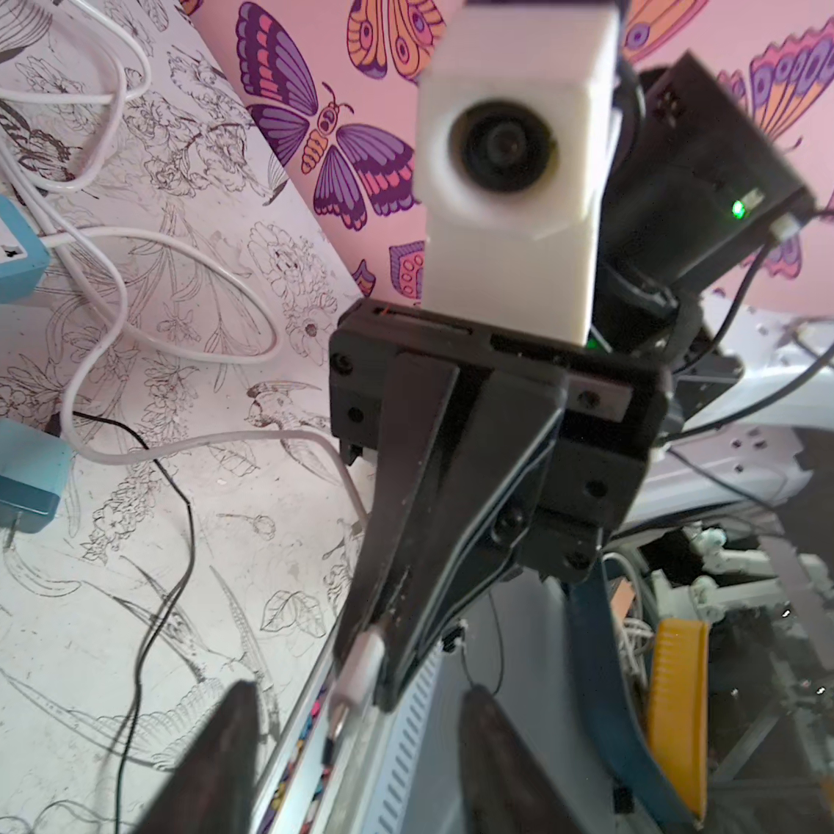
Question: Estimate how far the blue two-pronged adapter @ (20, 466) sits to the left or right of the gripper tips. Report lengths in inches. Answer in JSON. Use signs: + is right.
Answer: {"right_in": -6.9}

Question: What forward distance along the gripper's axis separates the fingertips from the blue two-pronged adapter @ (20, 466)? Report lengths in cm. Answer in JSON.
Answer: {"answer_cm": 15.7}

